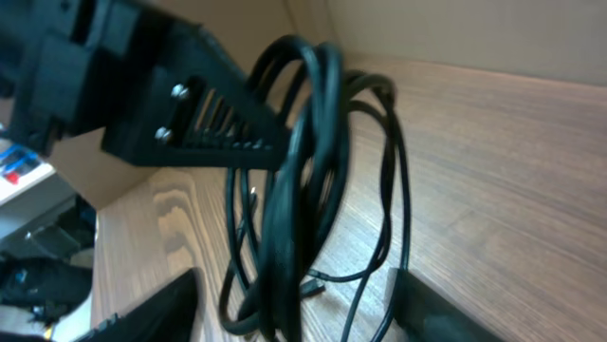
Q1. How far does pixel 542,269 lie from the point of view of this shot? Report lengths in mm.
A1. Approx. 291 mm.

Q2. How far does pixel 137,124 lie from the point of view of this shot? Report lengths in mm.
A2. Approx. 132 mm.

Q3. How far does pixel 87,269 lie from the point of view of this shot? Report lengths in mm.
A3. Approx. 2026 mm.

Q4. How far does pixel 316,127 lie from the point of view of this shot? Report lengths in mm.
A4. Approx. 87 mm.

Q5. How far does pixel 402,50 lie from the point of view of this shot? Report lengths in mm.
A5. Approx. 706 mm.

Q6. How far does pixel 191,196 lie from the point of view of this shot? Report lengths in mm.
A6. Approx. 630 mm.

